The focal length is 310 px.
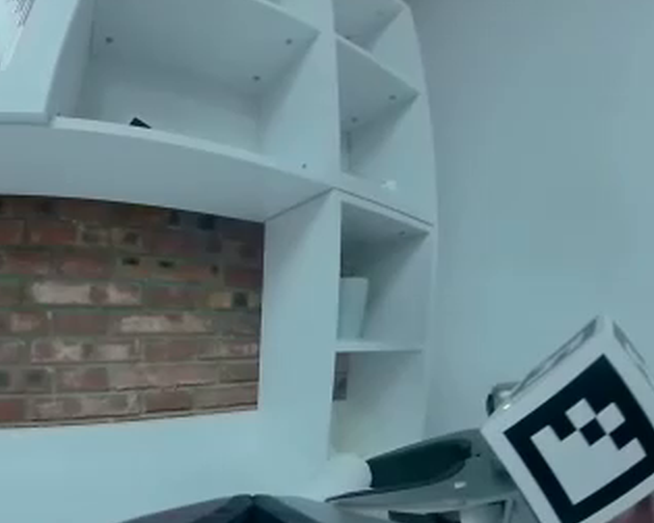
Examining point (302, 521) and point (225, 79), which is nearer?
point (302, 521)

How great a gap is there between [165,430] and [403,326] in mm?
559

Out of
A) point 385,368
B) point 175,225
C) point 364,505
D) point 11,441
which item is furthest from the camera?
point 385,368

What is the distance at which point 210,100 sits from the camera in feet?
2.200

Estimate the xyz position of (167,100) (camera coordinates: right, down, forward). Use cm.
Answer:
(-31.6, -35.9, 60.6)

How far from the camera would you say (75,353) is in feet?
1.554

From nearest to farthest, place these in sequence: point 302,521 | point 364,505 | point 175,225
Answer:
point 302,521, point 364,505, point 175,225

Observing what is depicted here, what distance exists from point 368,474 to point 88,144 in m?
0.476

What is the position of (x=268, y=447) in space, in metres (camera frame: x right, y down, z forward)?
(-0.113, 0.390, 0.576)

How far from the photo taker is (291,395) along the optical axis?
543mm

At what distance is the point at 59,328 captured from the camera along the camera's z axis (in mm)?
462

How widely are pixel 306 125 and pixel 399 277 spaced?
37.6 cm

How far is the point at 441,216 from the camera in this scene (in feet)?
3.456

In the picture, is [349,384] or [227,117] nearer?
[227,117]

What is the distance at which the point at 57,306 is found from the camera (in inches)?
18.38

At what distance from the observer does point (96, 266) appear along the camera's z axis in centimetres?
53.0

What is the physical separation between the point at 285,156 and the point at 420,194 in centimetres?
30.8

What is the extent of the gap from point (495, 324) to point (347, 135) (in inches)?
26.16

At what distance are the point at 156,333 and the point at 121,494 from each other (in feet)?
1.121

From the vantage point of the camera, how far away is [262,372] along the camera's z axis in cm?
63.3

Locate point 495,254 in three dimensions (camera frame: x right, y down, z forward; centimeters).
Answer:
(47.9, -3.6, 89.6)

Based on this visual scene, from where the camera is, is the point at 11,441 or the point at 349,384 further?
the point at 349,384

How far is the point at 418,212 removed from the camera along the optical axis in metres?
0.675
